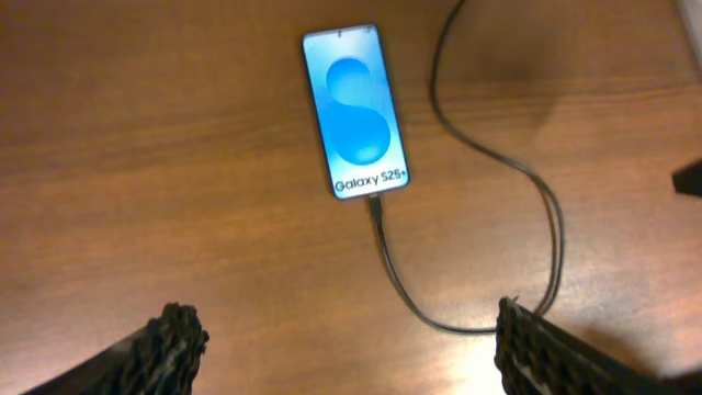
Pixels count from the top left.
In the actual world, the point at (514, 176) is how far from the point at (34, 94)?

~46.1 cm

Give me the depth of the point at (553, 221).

~37.8 cm

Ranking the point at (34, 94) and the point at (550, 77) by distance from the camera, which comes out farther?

The point at (550, 77)

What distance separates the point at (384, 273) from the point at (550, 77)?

~28.0 cm

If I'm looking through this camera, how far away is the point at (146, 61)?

~32.7 cm

